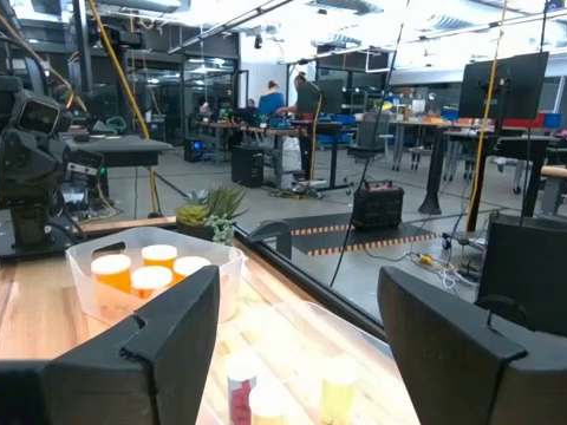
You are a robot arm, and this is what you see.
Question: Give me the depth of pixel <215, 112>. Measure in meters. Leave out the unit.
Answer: 5.697

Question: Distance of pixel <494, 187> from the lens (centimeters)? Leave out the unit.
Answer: 531.5

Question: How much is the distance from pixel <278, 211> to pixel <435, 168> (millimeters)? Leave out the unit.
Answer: 1797

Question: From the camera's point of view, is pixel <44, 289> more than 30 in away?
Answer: no

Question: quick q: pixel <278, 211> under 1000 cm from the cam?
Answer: yes

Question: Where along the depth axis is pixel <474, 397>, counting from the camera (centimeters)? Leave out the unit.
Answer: 6.8

